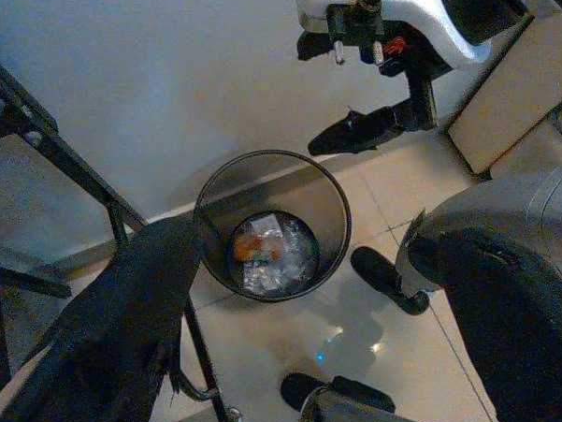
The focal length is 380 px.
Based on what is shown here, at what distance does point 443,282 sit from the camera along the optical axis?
0.330 ft

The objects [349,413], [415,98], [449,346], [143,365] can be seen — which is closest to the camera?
[143,365]

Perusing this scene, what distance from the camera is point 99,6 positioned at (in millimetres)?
367

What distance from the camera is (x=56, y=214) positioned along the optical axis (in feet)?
2.052

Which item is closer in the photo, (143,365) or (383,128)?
(143,365)

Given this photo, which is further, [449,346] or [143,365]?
[449,346]

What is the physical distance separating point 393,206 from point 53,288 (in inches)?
29.42

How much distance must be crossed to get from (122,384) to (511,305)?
0.240 ft

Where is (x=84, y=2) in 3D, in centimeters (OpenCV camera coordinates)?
(-18.4, -19.5, 35.6)

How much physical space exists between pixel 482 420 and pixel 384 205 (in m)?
0.474

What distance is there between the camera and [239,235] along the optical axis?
32.48 inches

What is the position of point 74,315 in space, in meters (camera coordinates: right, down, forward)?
(-0.034, 0.017, 0.063)

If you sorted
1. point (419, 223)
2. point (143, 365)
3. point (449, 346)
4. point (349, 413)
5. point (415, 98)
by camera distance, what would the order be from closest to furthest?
point (143, 365), point (415, 98), point (349, 413), point (419, 223), point (449, 346)

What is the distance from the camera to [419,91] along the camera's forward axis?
221 millimetres

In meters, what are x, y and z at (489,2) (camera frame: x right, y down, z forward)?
(0.091, -0.091, 0.163)

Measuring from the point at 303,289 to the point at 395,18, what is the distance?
53.6 centimetres

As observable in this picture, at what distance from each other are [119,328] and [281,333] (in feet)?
2.529

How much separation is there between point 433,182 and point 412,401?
485mm

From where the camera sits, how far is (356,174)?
0.916 meters

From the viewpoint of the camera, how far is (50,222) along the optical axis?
636 mm

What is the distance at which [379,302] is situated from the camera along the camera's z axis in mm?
823

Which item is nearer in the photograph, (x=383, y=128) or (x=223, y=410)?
(x=383, y=128)

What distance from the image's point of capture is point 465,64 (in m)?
0.181
